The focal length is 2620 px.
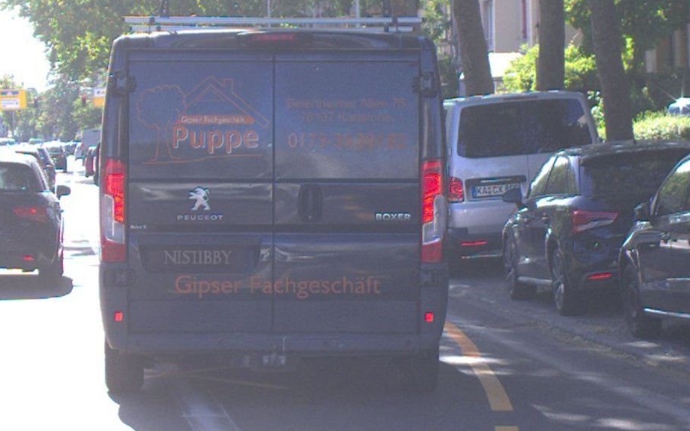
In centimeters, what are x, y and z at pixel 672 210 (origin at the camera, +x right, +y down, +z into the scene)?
(238, -4, 1925)

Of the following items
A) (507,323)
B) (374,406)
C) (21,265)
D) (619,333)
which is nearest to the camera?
(374,406)

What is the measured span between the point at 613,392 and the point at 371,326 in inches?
83.6

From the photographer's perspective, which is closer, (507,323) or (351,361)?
(351,361)

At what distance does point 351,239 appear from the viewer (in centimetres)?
1467

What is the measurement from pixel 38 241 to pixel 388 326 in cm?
1240

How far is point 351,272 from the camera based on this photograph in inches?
580

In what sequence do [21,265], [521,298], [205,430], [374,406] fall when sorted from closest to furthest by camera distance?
1. [205,430]
2. [374,406]
3. [521,298]
4. [21,265]

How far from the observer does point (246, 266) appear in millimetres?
14677

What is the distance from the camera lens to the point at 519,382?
16886mm

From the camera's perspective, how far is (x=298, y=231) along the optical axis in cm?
1470

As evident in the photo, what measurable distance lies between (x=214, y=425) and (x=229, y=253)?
108 cm

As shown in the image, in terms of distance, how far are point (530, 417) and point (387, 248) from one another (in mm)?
1224

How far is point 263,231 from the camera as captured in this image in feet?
48.3

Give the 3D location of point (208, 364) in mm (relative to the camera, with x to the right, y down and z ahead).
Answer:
(-793, 857, 15222)

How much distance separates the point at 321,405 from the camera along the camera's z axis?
15.2 meters

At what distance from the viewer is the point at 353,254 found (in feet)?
48.2

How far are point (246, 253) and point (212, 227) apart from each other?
0.80 feet

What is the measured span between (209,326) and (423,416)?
130 centimetres

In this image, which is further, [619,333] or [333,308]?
[619,333]

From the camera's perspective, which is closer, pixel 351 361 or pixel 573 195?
pixel 351 361

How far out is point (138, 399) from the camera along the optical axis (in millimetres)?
15110

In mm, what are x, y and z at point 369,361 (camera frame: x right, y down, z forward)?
(138, 812, 14700)
